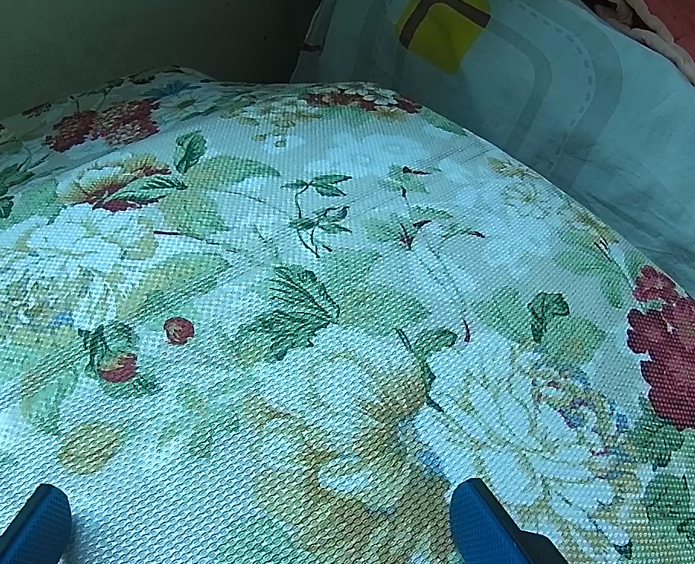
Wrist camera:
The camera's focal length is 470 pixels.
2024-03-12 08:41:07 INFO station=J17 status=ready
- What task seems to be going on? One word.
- Unclear
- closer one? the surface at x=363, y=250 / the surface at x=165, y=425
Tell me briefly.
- The closer one is the surface at x=165, y=425.
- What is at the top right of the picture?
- Pale fabric with curved stripes
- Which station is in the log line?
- The station is J17.
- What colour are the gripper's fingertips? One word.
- Blue
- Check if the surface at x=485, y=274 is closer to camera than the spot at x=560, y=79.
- yes
